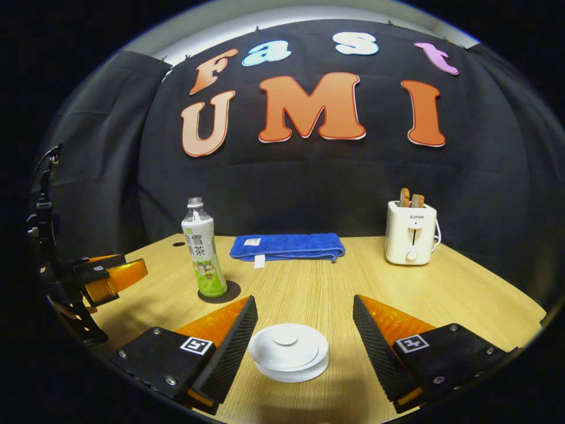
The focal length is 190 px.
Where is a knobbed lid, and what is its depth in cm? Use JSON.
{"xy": [284, 344], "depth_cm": 15.2}
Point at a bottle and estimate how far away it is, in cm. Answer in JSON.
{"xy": [203, 250], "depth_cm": 31.0}
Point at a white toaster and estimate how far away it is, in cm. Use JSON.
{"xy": [410, 235], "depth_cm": 43.9}
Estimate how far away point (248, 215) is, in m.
0.78
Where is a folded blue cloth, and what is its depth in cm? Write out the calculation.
Location: (286, 246)
Endpoints: (229, 252), (345, 249)
Apparent span = √((345 − 229)² + (252 − 249)²) = 116 px
Actual span ≈ 38.4 cm
Depth = focal length × actual span ÷ apparent span = 190 × 38.4 ÷ 116 = 62.9 cm
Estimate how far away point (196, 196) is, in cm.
79.3
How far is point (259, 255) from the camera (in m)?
0.58
